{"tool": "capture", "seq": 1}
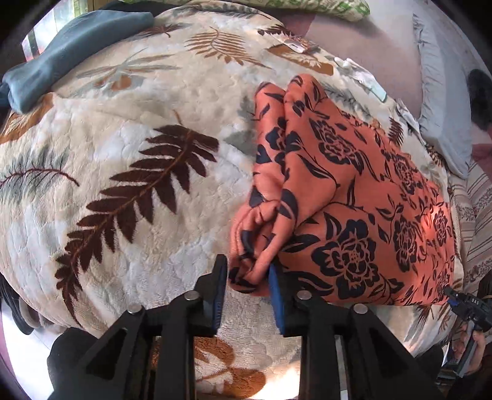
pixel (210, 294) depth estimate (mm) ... 79
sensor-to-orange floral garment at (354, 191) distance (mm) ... 159
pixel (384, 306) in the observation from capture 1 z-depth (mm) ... 167
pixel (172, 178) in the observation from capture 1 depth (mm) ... 142
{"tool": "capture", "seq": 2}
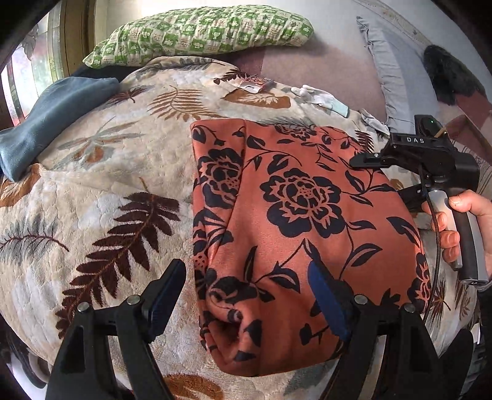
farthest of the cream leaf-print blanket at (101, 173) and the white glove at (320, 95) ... white glove
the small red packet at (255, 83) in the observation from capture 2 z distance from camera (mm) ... 403
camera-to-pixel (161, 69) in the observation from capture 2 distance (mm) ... 381
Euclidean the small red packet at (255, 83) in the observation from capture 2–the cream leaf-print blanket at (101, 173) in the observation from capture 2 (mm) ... 415
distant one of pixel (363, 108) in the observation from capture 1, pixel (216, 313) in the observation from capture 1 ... pixel (363, 108) in the observation from capture 1
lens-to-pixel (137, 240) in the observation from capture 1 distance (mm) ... 121
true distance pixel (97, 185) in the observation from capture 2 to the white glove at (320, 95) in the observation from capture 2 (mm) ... 562
